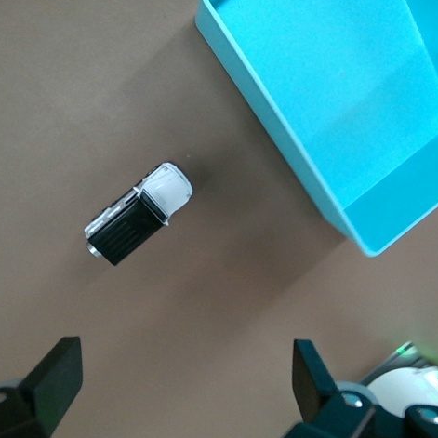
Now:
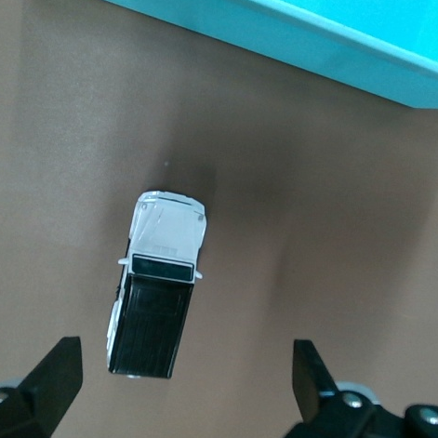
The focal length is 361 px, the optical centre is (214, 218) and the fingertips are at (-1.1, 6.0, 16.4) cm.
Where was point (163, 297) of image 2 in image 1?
[144, 221]
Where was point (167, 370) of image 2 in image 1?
[117, 260]
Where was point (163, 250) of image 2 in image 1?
[158, 198]
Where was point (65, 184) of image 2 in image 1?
[129, 127]
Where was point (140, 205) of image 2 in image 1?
[163, 167]
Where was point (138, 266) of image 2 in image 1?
[142, 196]
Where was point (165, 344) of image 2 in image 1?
[128, 245]
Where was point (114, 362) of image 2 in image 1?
[93, 236]
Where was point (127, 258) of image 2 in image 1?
[138, 188]
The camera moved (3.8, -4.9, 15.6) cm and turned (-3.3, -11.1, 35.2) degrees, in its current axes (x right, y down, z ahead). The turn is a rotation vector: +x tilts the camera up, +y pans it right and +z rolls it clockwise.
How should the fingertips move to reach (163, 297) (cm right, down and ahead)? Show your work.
Same point in image 1: (144, 221)
Lens distortion: small
Corrected for the turn = (144, 221) rotated by (3.3, 11.1, -35.2) degrees = (219, 220)
Shift in y = 220 - 297 = -77 px
Pixels from centre = 220 - 218 = 2 px
Depth = (focal length · move down - pixels from centre · move ahead) / shift = (361 · (-4.9) - 2 · 15.6) / (-77) = (-1768.9 - 31.2) / (-77) = -1800.1 / (-77) = 23.4 cm
Right of the camera = (x - centre x) · depth / focal length = (163 - 214) · 23.4 / 361 = -3.3 cm
Down from the camera = (y - centre y) · depth / focal length = (297 - 218) · 23.4 / 361 = 5.1 cm
Offset = (right, down, depth) - fingertips = (-3.3, 5.1, 23.4) - (-1.1, 6.0, 16.4) = (-2.2, -0.9, 7.0) cm
Would the fingertips close on that exact spot? no
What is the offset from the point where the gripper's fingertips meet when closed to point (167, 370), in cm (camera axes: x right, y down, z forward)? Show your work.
Same point in image 1: (117, 260)
Lens distortion: small
Corrected for the turn = (117, 260) rotated by (3.3, 11.1, -35.2) degrees = (220, 266)
Shift in y = 266 - 370 = -104 px
Pixels from centre = 266 - 218 = 48 px
Depth = (focal length · move down - pixels from centre · move ahead) / shift = (361 · (-4.9) - 48 · 15.6) / (-104) = (-1768.9 - 748.8) / (-104) = -2517.7 / (-104) = 24.2 cm
Right of the camera = (x - centre x) · depth / focal length = (167 - 214) · 24.2 / 361 = -3.2 cm
Down from the camera = (y - centre y) · depth / focal length = (370 - 218) · 24.2 / 361 = 10.2 cm
Offset = (right, down, depth) - fingertips = (-3.2, 10.2, 24.2) - (-1.1, 6.0, 16.4) = (-2.1, 4.2, 7.8) cm
Would the fingertips close on that exact spot? no
